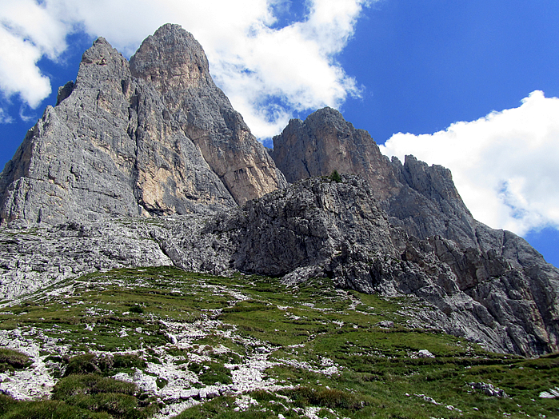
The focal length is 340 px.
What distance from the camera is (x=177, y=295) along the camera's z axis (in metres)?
73.6

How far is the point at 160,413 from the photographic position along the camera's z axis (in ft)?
55.2

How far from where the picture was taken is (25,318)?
124 feet

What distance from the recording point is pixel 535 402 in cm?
2227

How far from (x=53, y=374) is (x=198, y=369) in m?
8.86

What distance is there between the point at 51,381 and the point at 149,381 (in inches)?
203

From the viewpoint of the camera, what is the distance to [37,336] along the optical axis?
2764 cm

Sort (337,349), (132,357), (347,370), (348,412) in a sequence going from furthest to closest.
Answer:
(337,349) → (347,370) → (132,357) → (348,412)

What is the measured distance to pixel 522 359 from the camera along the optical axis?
35265mm

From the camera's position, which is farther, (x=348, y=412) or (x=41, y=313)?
(x=41, y=313)

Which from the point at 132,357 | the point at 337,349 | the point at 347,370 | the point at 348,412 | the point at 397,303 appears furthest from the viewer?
the point at 397,303

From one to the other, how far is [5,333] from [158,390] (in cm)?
1779

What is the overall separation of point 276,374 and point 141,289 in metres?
57.6

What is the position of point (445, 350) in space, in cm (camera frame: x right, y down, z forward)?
(2009, 1709, 4173)

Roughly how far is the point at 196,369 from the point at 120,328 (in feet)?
46.8

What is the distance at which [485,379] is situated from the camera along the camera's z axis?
91.2ft

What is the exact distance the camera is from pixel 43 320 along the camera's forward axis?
116ft

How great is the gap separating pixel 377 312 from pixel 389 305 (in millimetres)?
7691

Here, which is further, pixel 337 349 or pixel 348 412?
pixel 337 349

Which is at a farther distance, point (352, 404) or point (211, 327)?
point (211, 327)

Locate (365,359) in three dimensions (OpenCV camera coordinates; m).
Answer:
(8.85, 15.40, 35.32)

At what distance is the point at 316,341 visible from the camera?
1708 inches

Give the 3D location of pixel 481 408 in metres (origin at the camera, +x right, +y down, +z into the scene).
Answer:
(12.82, 12.61, 21.93)
